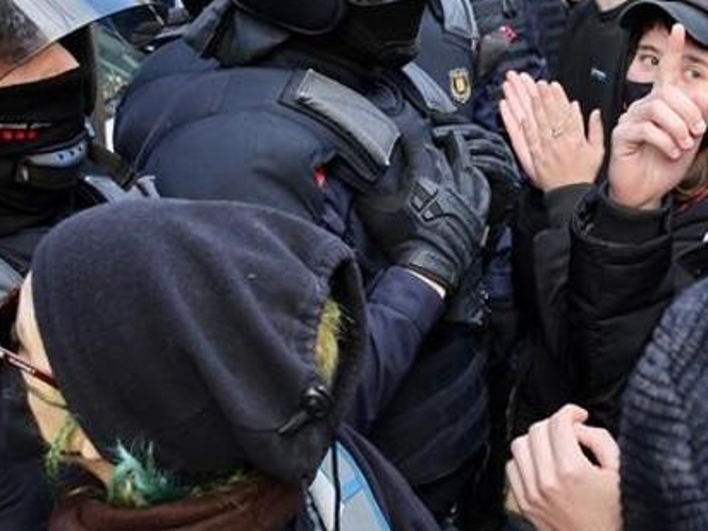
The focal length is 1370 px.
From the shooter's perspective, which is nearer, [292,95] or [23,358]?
[23,358]

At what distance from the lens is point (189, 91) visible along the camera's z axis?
271cm

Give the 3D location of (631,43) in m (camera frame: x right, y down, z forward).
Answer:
(0.85, -0.68, 4.13)

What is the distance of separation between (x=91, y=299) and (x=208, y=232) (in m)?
0.13

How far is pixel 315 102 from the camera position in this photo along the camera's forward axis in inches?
100.0

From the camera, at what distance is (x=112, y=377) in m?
1.33

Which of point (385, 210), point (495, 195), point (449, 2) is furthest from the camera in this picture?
point (449, 2)

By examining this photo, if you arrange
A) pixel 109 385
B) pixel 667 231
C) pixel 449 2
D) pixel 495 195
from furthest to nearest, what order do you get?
pixel 449 2, pixel 495 195, pixel 667 231, pixel 109 385

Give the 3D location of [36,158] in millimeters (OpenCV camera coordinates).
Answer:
(-468, -159, 2055)

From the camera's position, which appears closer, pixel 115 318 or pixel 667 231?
pixel 115 318

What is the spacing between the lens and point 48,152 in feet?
6.80

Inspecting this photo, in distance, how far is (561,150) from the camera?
8.17 feet

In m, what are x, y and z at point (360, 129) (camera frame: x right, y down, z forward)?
(0.01, -0.25, 2.54)

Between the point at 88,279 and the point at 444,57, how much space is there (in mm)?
3113

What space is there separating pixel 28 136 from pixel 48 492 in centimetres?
54

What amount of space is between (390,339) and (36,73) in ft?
2.58

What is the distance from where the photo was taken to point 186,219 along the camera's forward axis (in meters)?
1.36

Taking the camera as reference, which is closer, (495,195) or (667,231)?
(667,231)

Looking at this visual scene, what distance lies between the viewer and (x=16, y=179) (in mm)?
2046

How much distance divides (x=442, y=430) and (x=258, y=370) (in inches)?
61.2

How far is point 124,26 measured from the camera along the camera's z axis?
6.26 meters

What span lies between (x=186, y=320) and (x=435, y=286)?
128cm

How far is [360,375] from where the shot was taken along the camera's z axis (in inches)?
58.1
